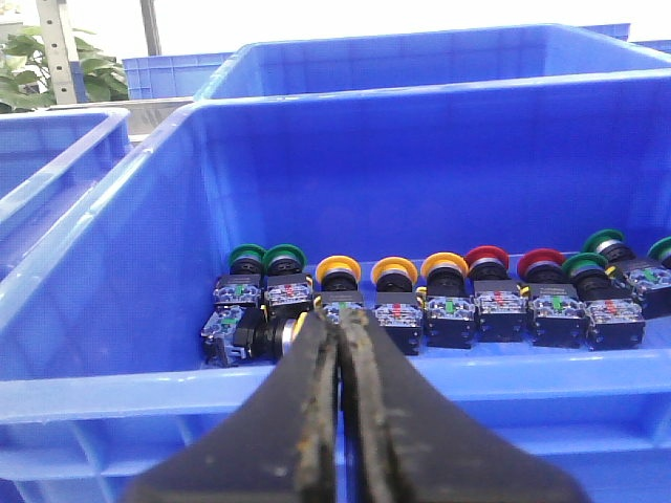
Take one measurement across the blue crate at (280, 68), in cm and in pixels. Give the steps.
Actual size ≈ 43.4 cm
Opposite edges: (214, 73), (630, 45)
Apparent size = √((630 - 214)² + (73 - 45)²) = 417 px
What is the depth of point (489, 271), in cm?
41.8
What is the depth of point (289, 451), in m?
0.064
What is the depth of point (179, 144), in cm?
36.9
